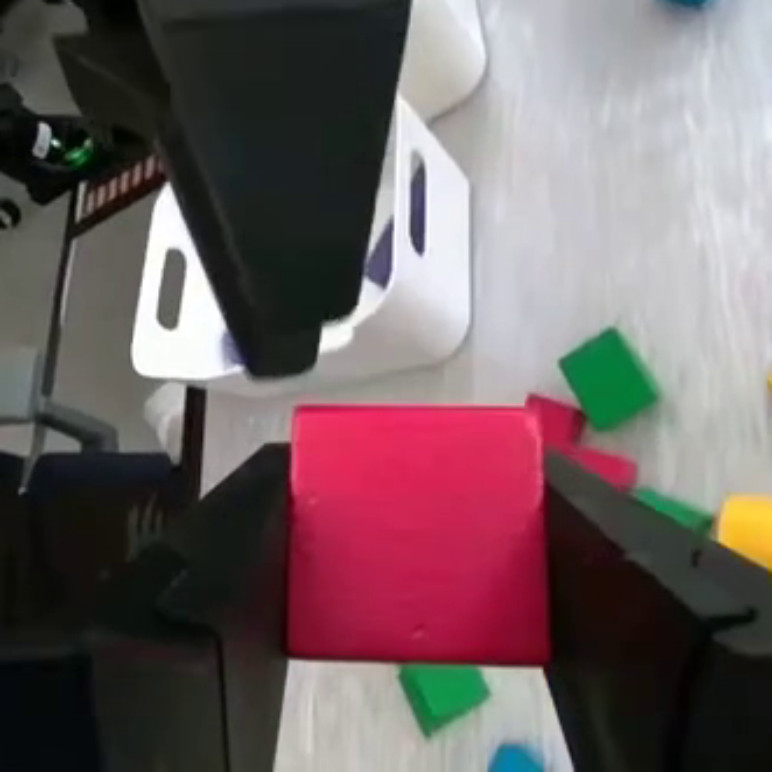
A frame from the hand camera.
(1) Could you check which is nearer to the camera, the green block at pixel (602, 367) or the small red plastic block at pixel (416, 479)?
Solution: the small red plastic block
(2) Tell me the width of the green block at pixel (602, 367) in the real world. Use centimeters. Roughly is fine.
Solution: around 3cm
(3) Estimate how far the green block at pixel (602, 367) lies from the small red plastic block at pixel (416, 479) in the physical scene. Use centimeters. Roughly is fine.
Solution: around 27cm
